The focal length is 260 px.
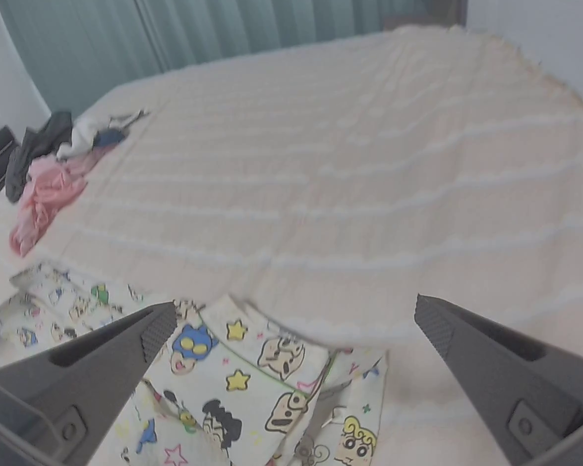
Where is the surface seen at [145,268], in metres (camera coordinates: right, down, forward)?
(-0.221, 0.061, 0.364)

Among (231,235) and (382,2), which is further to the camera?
(382,2)

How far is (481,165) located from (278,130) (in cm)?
39.6

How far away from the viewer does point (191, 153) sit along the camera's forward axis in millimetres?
538

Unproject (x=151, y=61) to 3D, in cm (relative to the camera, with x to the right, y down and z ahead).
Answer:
(-94.7, -109.4, 131.1)

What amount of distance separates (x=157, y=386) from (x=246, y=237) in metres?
0.22

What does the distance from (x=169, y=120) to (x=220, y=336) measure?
68.8 centimetres

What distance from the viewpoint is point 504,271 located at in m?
0.22

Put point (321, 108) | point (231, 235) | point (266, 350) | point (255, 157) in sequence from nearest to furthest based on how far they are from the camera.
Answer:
point (266, 350), point (231, 235), point (255, 157), point (321, 108)

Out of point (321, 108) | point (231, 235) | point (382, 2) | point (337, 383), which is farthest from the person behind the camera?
point (382, 2)

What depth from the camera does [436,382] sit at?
0.20 metres

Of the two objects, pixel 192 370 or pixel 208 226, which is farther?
pixel 208 226

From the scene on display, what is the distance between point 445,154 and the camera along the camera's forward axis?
299mm

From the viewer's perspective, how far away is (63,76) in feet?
4.62

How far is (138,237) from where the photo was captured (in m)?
0.41

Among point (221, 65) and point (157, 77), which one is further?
point (157, 77)

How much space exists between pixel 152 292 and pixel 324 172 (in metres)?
0.31

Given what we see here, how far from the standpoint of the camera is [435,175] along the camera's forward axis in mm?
300

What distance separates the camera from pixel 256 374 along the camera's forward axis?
0.755 feet

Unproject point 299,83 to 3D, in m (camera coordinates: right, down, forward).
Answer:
(0.025, -0.428, 0.660)

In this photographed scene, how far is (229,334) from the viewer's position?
26.9 centimetres

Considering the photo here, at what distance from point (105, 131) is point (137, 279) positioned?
1.821 feet

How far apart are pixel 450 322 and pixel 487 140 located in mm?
313
